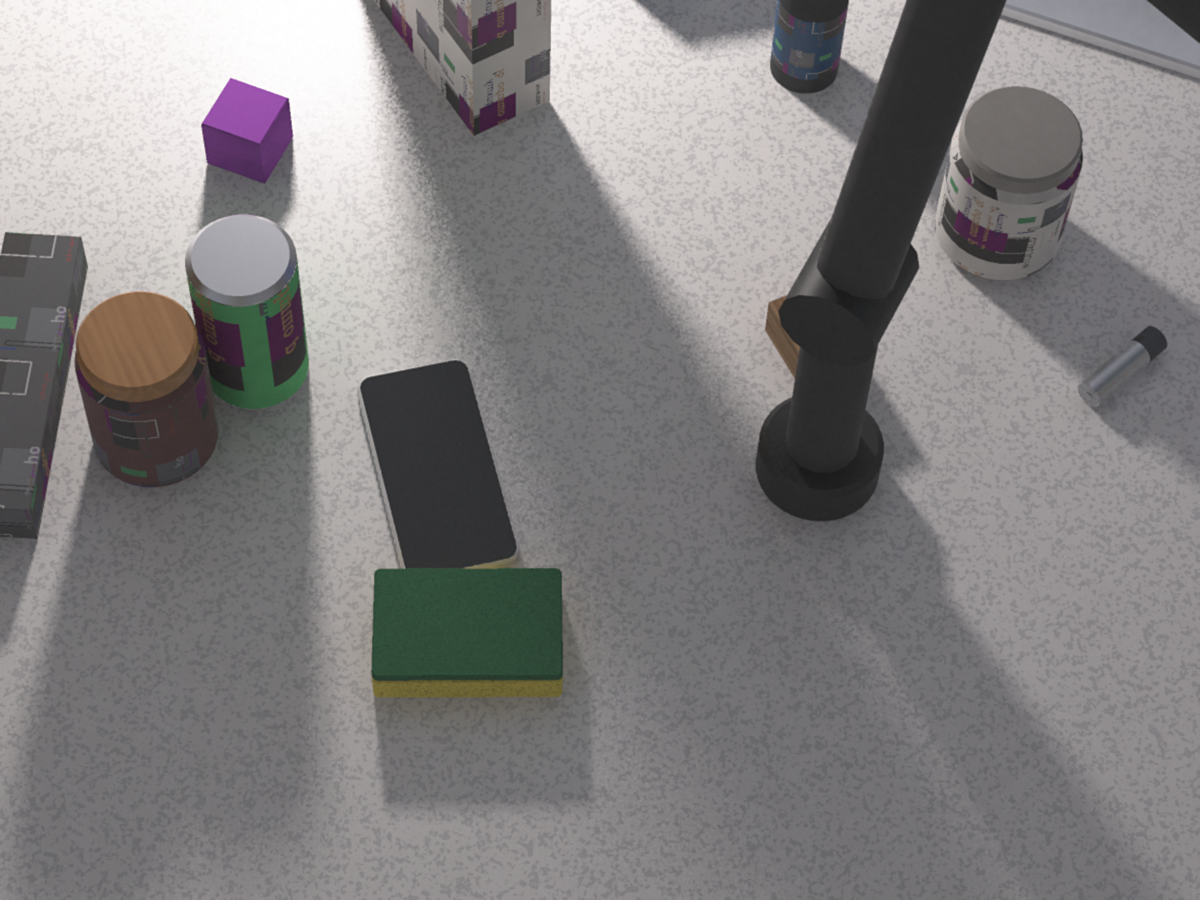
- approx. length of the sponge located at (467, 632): 0.11 metres
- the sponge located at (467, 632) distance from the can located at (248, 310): 0.23 metres
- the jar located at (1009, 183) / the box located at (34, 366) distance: 0.61 metres
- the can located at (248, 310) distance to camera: 1.64 metres
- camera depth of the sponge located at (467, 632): 1.63 metres
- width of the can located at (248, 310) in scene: 0.06 metres
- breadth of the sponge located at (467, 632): 0.08 metres
